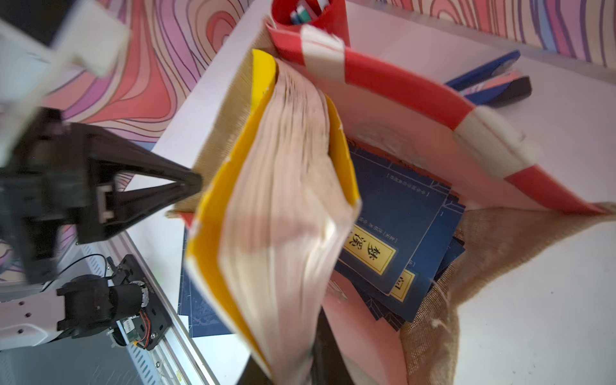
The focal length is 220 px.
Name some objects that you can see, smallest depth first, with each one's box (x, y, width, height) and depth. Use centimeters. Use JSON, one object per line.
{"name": "dark blue book", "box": [335, 197, 130, 125], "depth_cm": 21.2}
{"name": "dark blue book", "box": [340, 146, 111, 148], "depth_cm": 23.5}
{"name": "dark blue book", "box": [178, 232, 54, 106], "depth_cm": 39.5}

